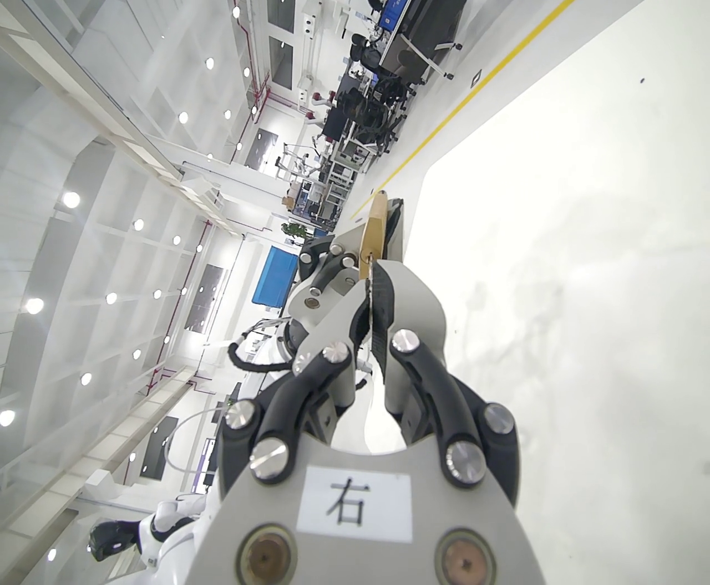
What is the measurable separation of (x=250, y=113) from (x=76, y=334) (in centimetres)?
540.6

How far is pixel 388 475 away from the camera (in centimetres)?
6.3

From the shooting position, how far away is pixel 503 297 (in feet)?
0.96

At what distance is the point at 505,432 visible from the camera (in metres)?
0.07

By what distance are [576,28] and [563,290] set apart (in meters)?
1.75

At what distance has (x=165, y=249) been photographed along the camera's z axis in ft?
16.43

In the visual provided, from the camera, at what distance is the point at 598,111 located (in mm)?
238

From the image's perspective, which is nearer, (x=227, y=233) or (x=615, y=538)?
(x=615, y=538)

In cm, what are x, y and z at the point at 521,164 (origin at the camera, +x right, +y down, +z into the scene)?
(19.3, -13.9, 32.0)

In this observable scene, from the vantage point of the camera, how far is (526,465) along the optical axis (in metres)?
0.22

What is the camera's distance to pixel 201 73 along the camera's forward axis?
14.349 feet

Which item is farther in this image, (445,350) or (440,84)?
(440,84)

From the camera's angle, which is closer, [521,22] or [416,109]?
[521,22]

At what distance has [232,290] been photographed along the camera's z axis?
603.2cm

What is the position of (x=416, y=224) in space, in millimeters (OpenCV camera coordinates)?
(116, -115, 563)

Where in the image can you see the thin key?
(370,270)

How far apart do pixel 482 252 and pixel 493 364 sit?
0.466 feet

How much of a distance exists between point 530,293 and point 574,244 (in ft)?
0.19
